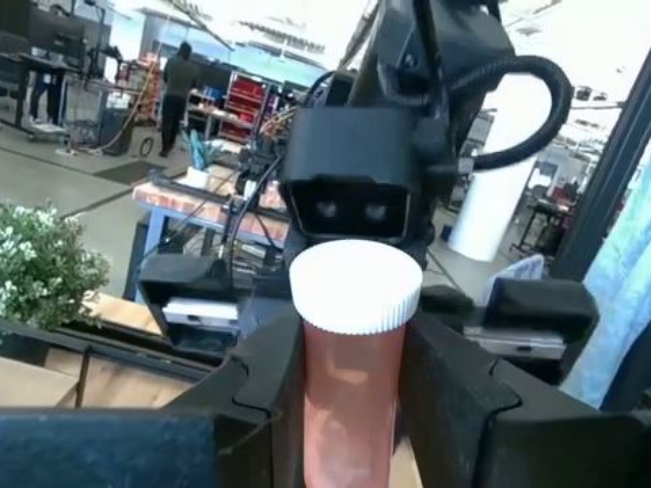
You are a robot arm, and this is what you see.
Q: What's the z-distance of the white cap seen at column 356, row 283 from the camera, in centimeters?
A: 9.2 centimeters
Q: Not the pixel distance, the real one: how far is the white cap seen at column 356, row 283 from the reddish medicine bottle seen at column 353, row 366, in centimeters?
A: 1.7 centimeters
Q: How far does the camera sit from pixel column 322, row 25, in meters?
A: 5.042 meters
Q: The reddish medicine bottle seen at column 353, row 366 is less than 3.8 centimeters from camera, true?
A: No
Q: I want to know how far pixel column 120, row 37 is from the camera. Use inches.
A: 203.2 inches
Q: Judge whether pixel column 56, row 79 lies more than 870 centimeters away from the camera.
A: No
